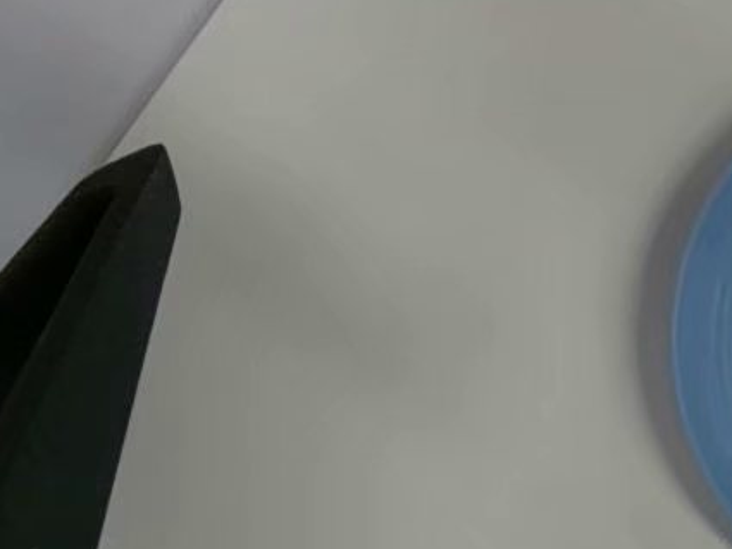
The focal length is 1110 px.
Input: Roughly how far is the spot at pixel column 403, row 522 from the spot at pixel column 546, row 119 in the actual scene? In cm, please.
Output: Around 16.4 cm, point to point.
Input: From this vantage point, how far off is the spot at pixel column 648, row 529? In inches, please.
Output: Roughly 15.2 in from the viewpoint.
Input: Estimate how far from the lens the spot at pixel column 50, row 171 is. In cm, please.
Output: Looks like 49.4 cm.
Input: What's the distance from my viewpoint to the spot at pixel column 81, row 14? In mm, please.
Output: I'd say 455 mm.
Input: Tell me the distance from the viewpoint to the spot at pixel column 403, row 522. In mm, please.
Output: Maybe 423 mm.
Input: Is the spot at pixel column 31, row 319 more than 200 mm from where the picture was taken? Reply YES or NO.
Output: NO
